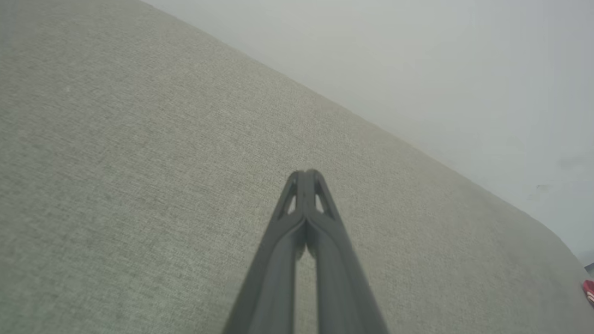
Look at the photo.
Of the spot at (559, 59) and the spot at (537, 150), the lower depth value goes to the spot at (559, 59).
The camera sees the spot at (469, 60) at a depth of 54.7 cm.
Along the viewing axis, the spot at (573, 76) lies beyond the spot at (224, 235) by 32.8 cm.
Seen from the camera, the spot at (550, 19) lies at a depth of 47.0 cm.
The spot at (444, 80) and the spot at (559, 59) are 24.2 cm apart.
The estimated depth of the spot at (444, 80) from the camera is 58.2 cm.
The vector from the spot at (469, 60) to the spot at (224, 235) has a length of 62.5 cm.
